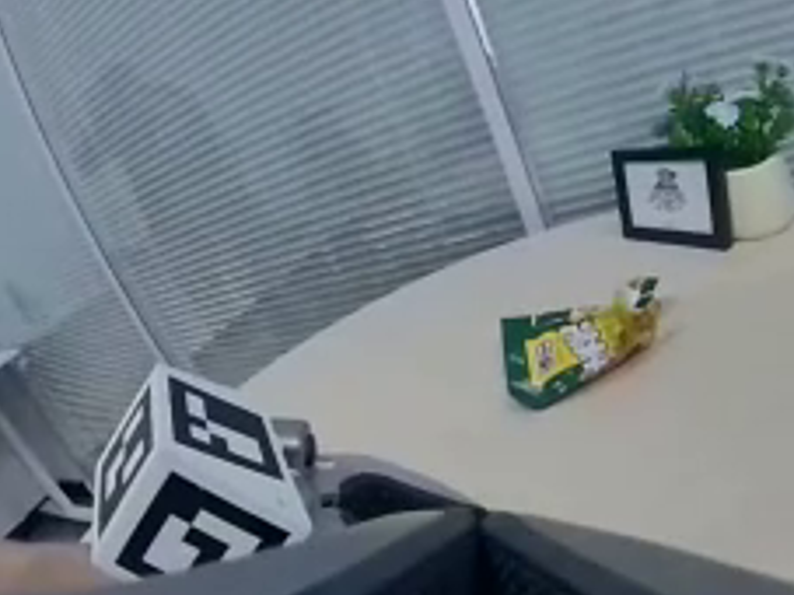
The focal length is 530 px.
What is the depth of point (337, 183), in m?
0.924
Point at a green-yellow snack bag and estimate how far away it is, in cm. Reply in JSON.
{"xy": [582, 348], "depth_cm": 43.8}
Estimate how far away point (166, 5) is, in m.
0.853
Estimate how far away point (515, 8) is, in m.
0.723
